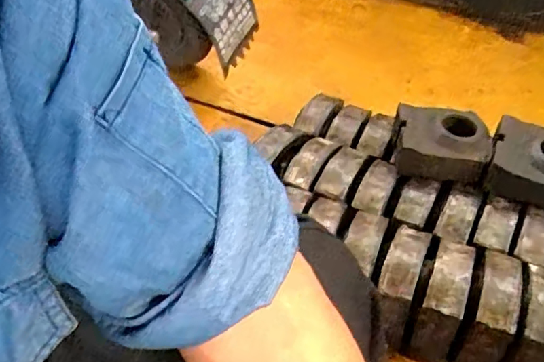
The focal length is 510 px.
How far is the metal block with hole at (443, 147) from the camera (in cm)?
103.6
